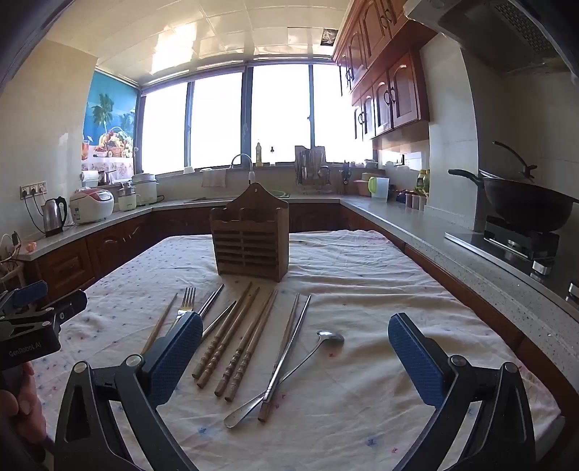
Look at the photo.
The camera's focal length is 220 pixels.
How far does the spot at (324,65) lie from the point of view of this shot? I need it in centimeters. About 176.5 cm.
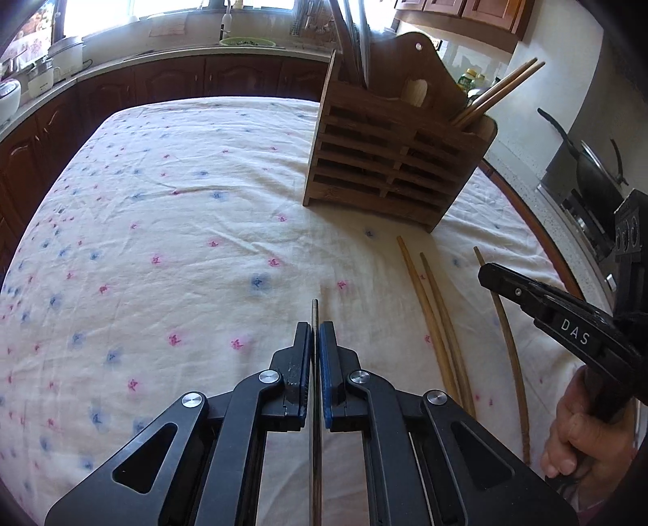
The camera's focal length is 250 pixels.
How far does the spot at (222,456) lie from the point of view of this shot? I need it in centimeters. About 4.1 cm.
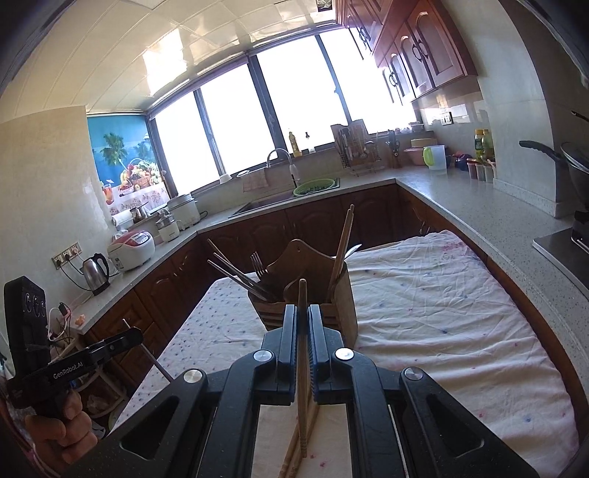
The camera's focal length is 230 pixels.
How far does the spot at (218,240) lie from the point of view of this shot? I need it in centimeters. About 158.9 cm.
